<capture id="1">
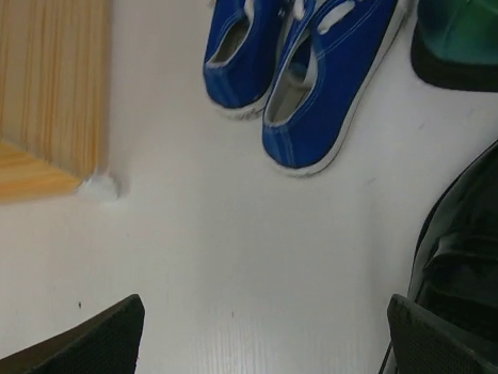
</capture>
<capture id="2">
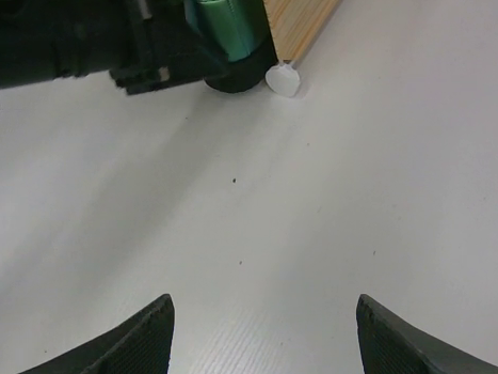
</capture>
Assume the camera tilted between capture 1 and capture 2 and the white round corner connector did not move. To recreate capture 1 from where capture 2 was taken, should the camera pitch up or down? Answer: up
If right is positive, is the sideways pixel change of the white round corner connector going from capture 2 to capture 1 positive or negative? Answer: negative
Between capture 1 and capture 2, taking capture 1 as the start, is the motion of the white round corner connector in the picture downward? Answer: no
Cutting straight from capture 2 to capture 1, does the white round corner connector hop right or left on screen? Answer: left
